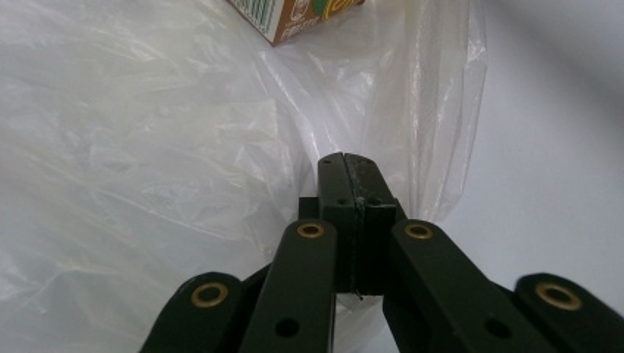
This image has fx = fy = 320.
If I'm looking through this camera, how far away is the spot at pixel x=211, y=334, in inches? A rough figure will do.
approximately 2 in
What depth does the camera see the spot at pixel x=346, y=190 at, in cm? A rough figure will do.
approximately 9 cm
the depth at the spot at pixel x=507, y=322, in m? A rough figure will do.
approximately 0.05 m
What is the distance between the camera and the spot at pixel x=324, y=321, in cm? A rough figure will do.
approximately 5 cm
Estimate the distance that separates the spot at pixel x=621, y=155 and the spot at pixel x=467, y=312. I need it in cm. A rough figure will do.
approximately 20 cm
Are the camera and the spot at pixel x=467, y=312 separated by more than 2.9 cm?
yep
